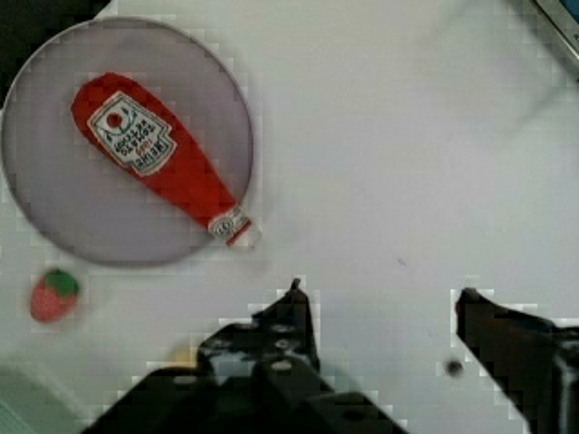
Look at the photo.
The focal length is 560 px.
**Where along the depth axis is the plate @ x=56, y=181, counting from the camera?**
53.1 cm

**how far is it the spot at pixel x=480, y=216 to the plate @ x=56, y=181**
41.5 cm

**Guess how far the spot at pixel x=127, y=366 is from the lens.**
54.9 cm

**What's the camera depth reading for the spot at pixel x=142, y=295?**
55.2 cm

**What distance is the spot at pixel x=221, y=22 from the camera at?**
56.1 cm

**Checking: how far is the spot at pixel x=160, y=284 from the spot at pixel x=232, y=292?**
7.2 cm

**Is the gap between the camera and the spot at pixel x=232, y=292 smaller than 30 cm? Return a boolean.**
False

